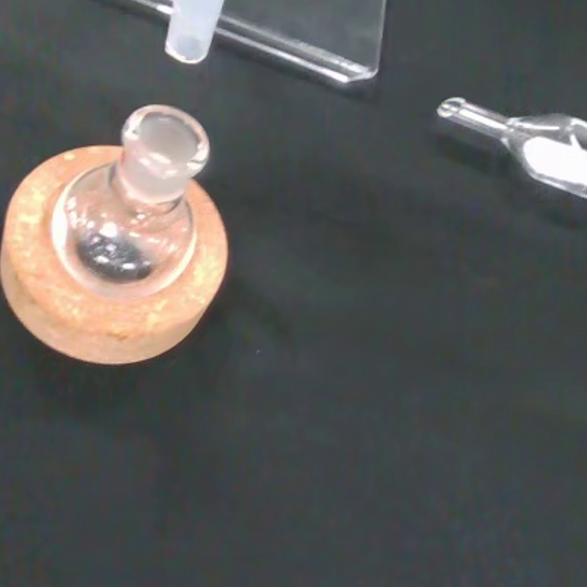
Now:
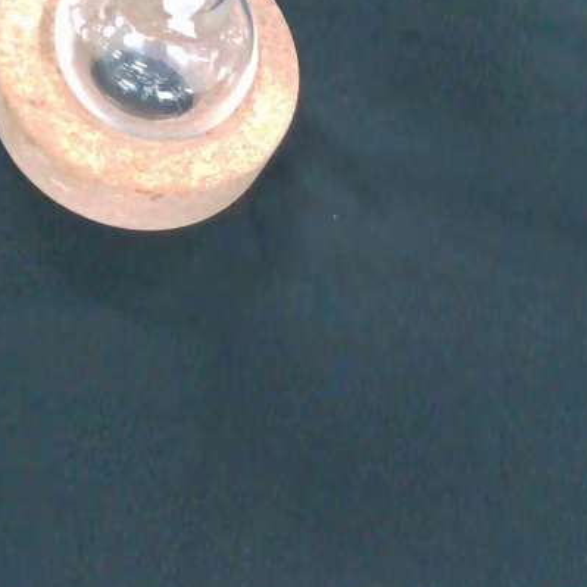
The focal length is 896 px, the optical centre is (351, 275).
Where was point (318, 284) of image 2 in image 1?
[245, 403]
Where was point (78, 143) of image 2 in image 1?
[67, 302]
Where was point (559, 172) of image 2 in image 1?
[434, 315]
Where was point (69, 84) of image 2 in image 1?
[61, 261]
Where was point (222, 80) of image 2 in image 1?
[171, 255]
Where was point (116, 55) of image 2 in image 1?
[96, 240]
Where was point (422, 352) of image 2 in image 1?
[328, 454]
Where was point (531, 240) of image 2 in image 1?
[413, 367]
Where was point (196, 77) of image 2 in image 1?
[152, 253]
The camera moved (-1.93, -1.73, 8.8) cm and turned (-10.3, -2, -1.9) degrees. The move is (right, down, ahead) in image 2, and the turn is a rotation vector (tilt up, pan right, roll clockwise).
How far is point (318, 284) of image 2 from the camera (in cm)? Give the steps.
Match in image 1: (245, 403)
Lens distortion: small
Corrected for the turn = (245, 403) rotated by (10.3, 2, 1.9) degrees = (276, 238)
Parallax in y = 238 - 284 = -46 px
Pixels from centre = 238 - 275 = -37 px
Depth = (focal length · move down - pixels from centre · move ahead) / parallax = (896 · (-1.73) - (-37) · 8.8) / (-46) = (-1550.08 - (-325.6)) / (-46) = -1224.48 / (-46) = 26.6 cm
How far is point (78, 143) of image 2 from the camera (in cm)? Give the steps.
Match in image 1: (67, 302)
Lens distortion: small
Corrected for the turn = (67, 302) rotated by (10.3, 2, 1.9) degrees = (100, 131)
Parallax in x = 100 - 78 = 22 px
Pixels from centre = 100 - 351 = -251 px
Depth = (focal length · move right - pixels from centre · move ahead) / parallax = (896 · (-1.93) - (-251) · 8.8) / 22 = (-1729.28 - (-2208.8)) / 22 = 479.52 / 22 = 21.8 cm
